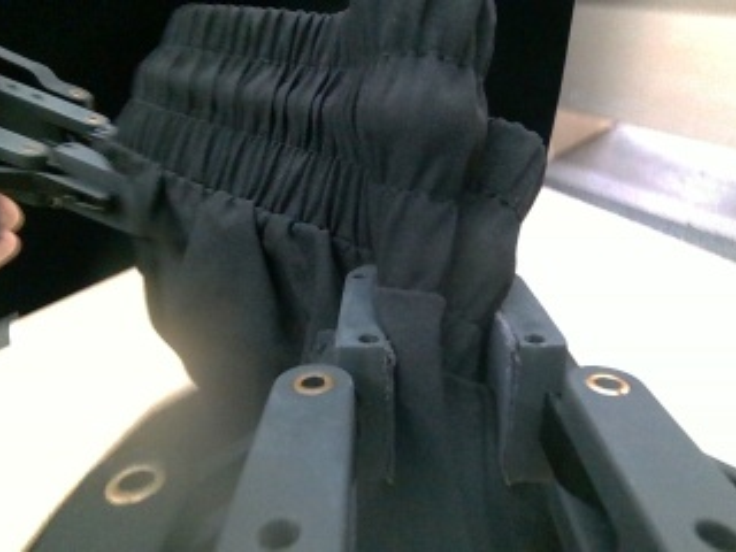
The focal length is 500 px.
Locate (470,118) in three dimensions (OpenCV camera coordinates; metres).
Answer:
(0.018, -0.027, 0.085)

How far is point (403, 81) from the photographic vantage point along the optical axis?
0.290ft

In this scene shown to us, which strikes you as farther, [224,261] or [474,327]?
[224,261]

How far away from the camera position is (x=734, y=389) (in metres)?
0.326

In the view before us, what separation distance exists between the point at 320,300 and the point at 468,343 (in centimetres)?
5.6

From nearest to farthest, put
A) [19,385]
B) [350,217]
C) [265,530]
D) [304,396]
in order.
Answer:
[265,530]
[304,396]
[350,217]
[19,385]

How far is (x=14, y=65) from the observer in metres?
0.240

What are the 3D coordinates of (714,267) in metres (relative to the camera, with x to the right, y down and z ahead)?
(0.302, -0.007, 0.422)

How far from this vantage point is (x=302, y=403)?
6.7cm

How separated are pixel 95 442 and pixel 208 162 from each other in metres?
0.311

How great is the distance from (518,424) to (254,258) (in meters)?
0.096

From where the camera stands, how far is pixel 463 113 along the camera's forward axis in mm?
85

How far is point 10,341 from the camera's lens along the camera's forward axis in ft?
1.660

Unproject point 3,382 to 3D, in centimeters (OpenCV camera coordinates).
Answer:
(-32.6, 9.6, 45.6)

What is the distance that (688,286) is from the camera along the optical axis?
1.342 feet

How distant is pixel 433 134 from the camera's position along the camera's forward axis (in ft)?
0.279

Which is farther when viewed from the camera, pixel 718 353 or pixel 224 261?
pixel 718 353

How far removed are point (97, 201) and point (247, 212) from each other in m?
0.080

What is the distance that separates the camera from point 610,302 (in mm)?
410

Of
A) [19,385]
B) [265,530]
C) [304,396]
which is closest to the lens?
[265,530]

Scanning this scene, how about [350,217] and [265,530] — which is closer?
[265,530]

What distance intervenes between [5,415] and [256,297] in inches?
15.53

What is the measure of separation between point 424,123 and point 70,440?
41.5cm
